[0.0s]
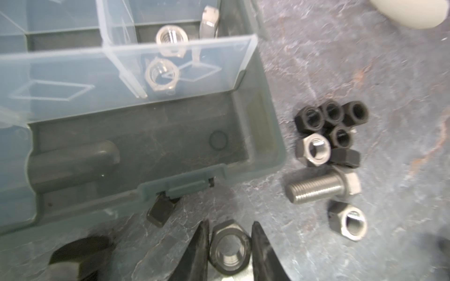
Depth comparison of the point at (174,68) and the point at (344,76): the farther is the point at (344,76).
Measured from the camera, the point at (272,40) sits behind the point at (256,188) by 1.2 inches.
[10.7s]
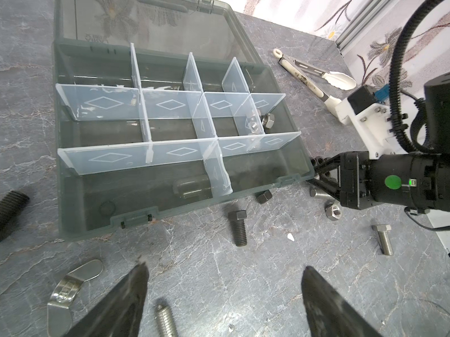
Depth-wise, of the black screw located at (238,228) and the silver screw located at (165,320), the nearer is the silver screw.
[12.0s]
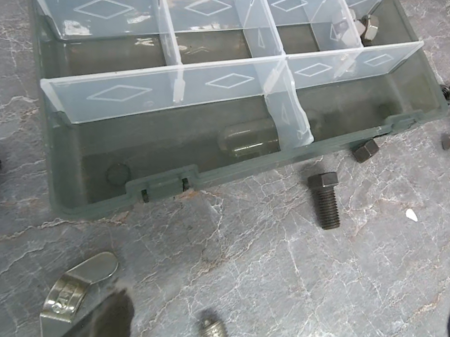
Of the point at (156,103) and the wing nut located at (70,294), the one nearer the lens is the wing nut located at (70,294).
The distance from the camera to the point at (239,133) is 10.2 inches.
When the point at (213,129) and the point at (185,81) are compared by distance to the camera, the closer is the point at (185,81).
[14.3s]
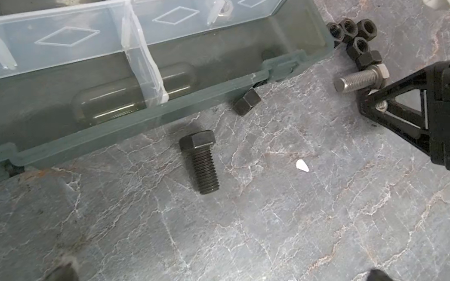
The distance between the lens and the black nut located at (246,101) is 8.7 inches.
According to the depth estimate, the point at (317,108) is 10.6 inches from the camera.
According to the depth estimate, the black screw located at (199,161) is 7.9 inches from the camera.
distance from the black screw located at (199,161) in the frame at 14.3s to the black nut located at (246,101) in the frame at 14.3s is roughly 2.3 inches
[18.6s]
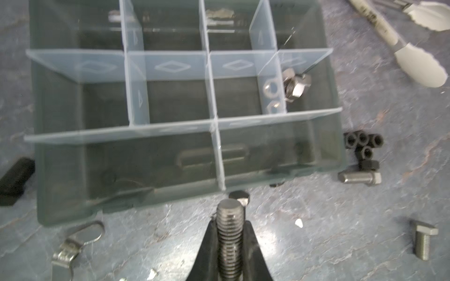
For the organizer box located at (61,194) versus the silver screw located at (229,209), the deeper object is the organizer box.
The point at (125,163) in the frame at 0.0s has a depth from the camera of 4.4 inches.
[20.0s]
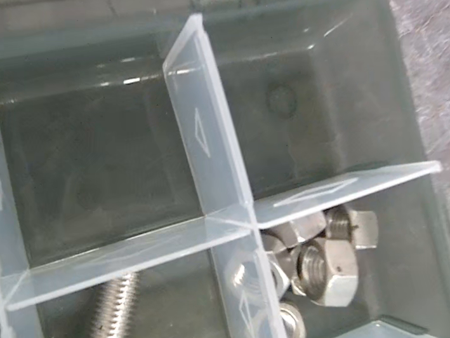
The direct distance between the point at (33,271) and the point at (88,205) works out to 1.2 inches.
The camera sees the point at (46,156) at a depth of 6.3 inches.
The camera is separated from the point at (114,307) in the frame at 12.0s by 3.9 inches.
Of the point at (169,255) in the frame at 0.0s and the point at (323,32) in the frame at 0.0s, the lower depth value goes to the point at (169,255) in the frame at 0.0s.
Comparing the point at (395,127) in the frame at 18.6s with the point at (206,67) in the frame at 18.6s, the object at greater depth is the point at (395,127) in the frame at 18.6s.
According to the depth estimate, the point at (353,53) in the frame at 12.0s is 9.2 inches from the camera.
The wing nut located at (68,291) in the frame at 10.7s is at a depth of 6.2 inches.
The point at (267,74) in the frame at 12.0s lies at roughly 9.2 inches from the camera.
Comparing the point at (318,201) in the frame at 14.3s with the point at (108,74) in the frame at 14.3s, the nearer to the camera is the point at (108,74) in the frame at 14.3s.
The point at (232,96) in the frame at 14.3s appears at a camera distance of 8.5 inches.
